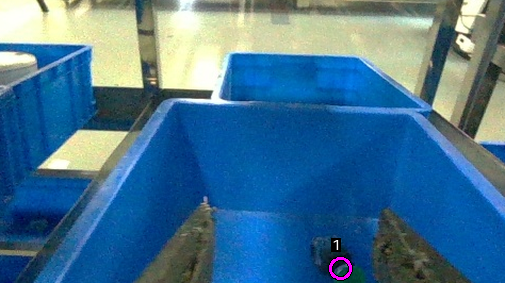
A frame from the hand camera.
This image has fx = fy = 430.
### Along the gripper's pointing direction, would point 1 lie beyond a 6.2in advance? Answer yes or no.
Yes.

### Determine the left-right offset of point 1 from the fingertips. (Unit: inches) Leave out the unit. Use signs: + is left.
-3.4

